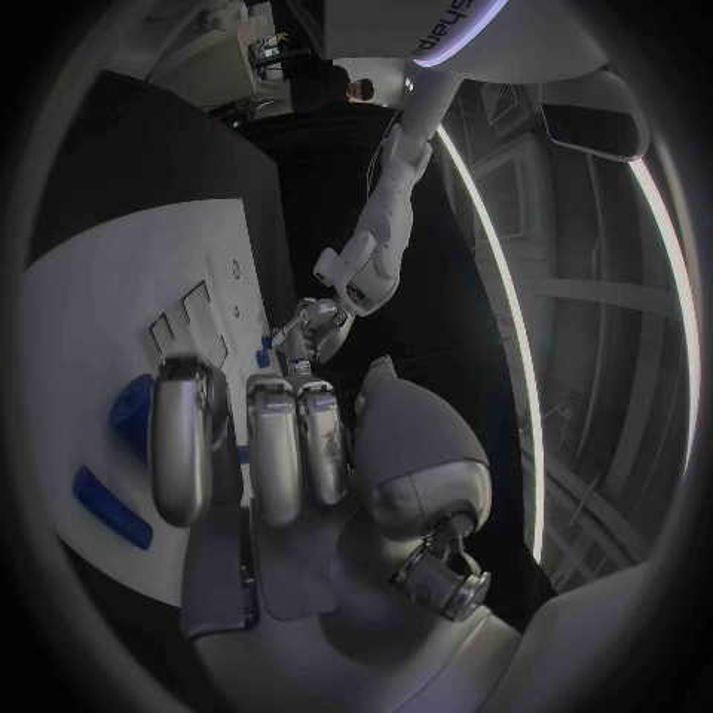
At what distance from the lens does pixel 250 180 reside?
12.22 inches

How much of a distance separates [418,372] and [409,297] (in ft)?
1.002

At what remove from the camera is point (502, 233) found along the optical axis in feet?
6.318

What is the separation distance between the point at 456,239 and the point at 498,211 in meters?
1.692

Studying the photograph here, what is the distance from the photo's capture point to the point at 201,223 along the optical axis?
16.2 cm

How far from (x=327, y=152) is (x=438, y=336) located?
43.79 inches

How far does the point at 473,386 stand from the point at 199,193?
1.157 meters

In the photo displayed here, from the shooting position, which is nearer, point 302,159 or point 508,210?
point 302,159

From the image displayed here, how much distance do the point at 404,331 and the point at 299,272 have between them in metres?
0.565

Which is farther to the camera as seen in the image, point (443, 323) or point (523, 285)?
point (523, 285)

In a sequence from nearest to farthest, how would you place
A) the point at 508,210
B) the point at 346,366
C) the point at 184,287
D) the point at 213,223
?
the point at 184,287, the point at 213,223, the point at 346,366, the point at 508,210

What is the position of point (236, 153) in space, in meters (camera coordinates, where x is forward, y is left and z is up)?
(0.243, 0.197, 0.278)

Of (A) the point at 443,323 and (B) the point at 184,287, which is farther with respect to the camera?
(A) the point at 443,323

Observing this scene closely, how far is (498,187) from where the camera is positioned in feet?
5.697

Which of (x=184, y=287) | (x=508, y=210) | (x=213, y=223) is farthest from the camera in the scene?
(x=508, y=210)

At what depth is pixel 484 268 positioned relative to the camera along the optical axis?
2.181 metres

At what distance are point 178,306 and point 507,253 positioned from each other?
2.948 meters

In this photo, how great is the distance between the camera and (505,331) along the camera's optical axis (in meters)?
2.008

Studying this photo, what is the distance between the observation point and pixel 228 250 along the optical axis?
22.5 centimetres

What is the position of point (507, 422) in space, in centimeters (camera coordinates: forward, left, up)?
(92.4, -89.3, -30.6)

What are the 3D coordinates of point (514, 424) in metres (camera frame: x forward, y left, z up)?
(0.937, -0.971, -0.324)

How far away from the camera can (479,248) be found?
7.211 ft

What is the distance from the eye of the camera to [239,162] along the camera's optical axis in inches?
10.09
